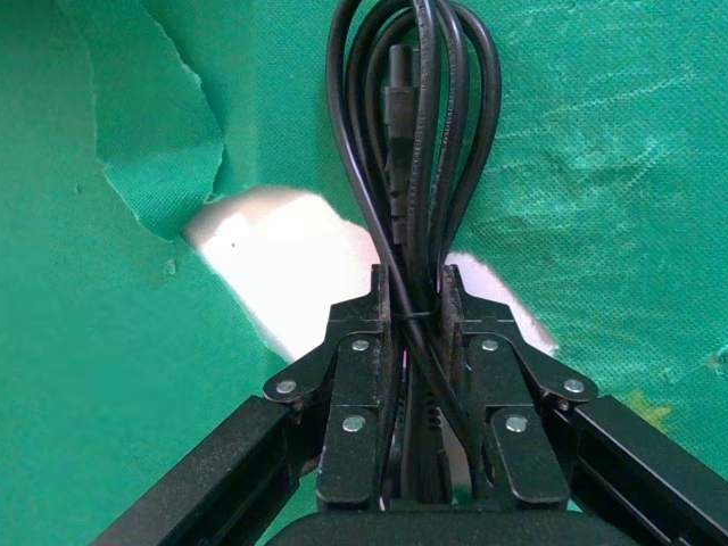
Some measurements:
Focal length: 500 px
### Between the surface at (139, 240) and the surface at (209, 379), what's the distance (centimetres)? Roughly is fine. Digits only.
8

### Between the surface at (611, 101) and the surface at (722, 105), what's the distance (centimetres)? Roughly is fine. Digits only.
3

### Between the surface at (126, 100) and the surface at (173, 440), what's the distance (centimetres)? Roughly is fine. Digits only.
18

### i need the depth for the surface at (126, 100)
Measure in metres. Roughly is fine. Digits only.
0.24

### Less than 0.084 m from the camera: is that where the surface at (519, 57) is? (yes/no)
No.

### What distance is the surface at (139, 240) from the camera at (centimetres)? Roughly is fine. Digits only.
26

